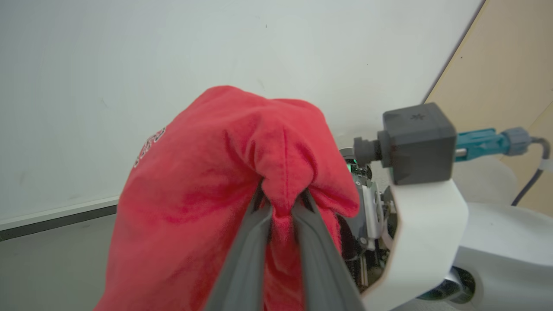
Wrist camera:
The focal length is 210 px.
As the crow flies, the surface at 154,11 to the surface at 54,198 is 19.2 inches.
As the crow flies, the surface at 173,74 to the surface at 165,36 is 2.8 inches.
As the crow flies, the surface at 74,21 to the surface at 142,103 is 6.6 inches.
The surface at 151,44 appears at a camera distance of 15.3 inches.
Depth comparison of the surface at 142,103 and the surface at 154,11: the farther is the surface at 142,103.
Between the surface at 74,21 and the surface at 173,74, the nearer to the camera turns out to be the surface at 74,21.
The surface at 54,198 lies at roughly 18.8 inches from the camera.
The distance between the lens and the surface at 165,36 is 15.2 inches.
